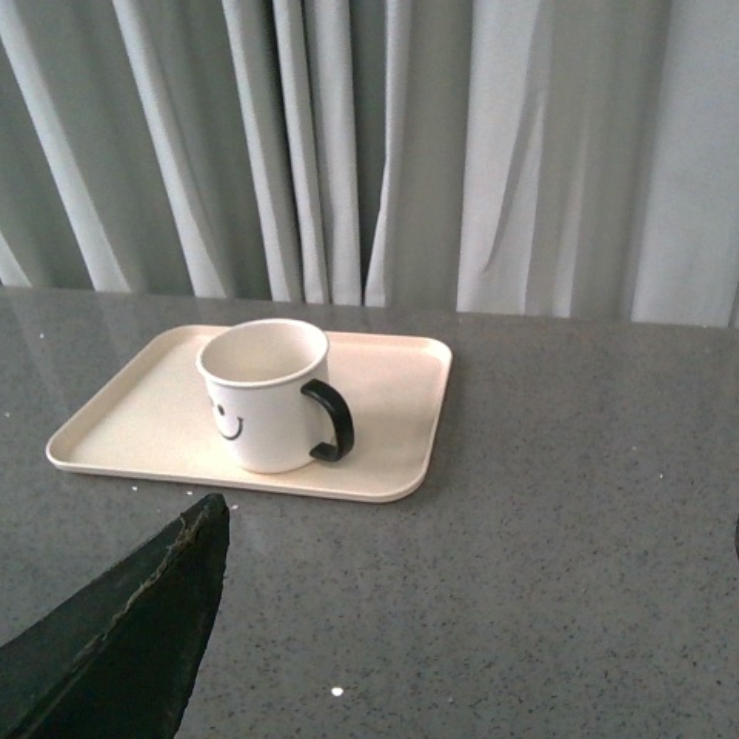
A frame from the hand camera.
- The mug is on the left or the right of the end effector?
- left
- Along the approach direction, how far must the gripper still advance to reach the mug? I need it in cm.
- 27.4 cm
